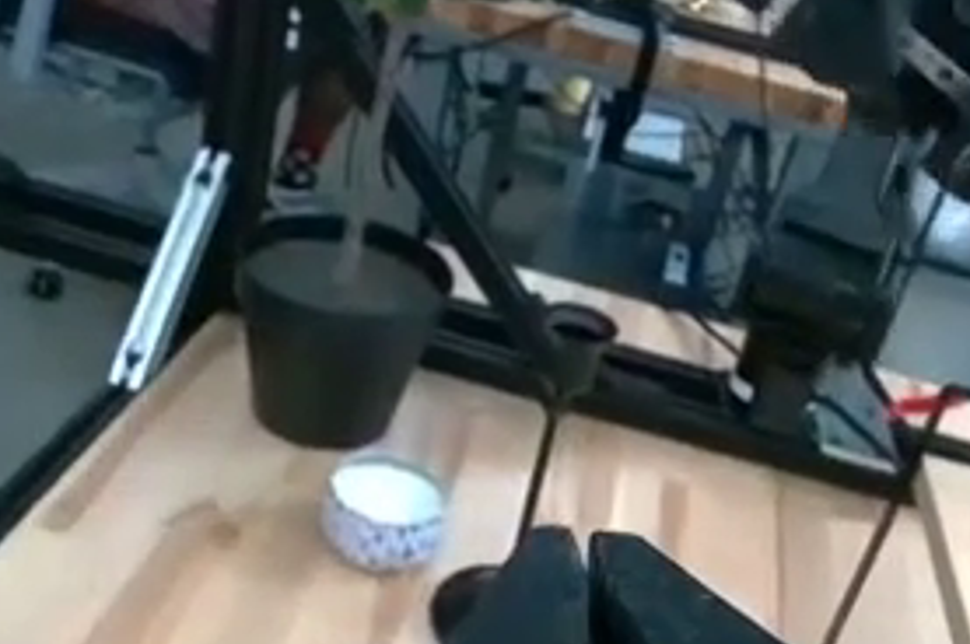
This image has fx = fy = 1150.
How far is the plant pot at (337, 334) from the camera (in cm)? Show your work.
Physical size ≈ 9.8 cm
Edges: (238, 301), (414, 359)
Size in the image = √((414 - 238)² + (359 - 301)²) = 185 px
Depth = focal length × physical size / size in the image = 1150 × 9.8 / 185 = 60.9 cm
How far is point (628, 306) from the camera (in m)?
0.86
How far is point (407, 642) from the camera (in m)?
0.53
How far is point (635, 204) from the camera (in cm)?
282.7
